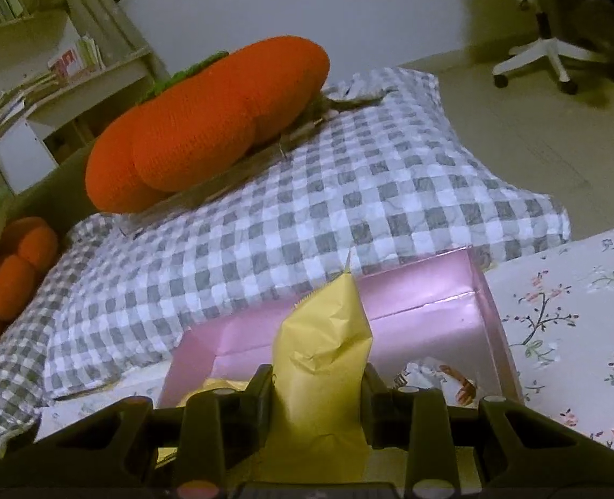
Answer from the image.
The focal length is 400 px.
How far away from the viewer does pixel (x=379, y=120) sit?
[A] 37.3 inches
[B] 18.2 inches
B
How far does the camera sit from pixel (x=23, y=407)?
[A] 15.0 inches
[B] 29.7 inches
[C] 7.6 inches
A
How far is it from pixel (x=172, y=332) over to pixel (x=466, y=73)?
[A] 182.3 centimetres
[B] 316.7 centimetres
A
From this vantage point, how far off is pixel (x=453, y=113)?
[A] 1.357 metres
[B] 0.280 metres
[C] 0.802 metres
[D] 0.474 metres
A
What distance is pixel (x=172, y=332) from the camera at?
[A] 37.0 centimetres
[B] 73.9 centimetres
A
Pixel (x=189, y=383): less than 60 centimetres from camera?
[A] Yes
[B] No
A
